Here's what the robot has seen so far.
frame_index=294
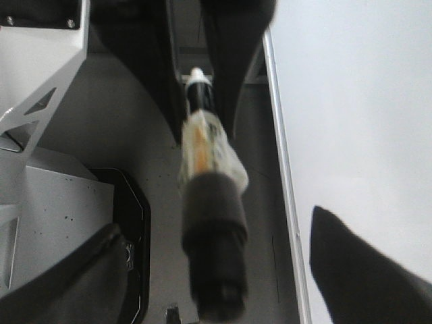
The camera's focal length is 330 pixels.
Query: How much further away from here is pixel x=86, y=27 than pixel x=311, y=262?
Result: Approximately 327 millimeters.
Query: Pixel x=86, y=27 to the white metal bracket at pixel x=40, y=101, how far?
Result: Best guess: 116 millimeters.
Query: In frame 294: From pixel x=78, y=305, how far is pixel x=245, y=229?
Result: Best guess: 47 millimeters.
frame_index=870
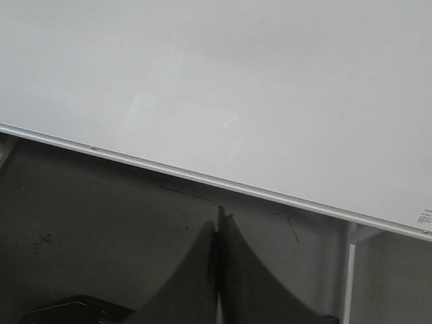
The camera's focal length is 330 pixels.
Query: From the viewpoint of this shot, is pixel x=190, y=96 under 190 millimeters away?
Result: No
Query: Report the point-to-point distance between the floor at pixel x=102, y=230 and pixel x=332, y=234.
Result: About 800 millimeters apart.
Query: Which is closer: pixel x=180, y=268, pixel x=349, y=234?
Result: That would be pixel x=180, y=268.
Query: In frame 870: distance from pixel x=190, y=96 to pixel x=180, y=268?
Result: Roughly 382 millimeters in a straight line.
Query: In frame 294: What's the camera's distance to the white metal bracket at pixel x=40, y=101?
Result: The white metal bracket at pixel x=40, y=101 sits about 444 millimeters away.
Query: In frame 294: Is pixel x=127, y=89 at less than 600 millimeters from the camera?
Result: No
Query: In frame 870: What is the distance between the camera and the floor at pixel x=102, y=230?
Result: About 1166 millimeters from the camera.
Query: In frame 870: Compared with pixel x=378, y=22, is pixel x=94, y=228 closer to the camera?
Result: No
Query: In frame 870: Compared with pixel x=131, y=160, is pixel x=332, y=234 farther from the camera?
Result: Yes
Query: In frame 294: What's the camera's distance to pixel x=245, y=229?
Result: Depth: 97 millimeters.
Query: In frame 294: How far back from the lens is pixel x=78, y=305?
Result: Around 78 millimeters.
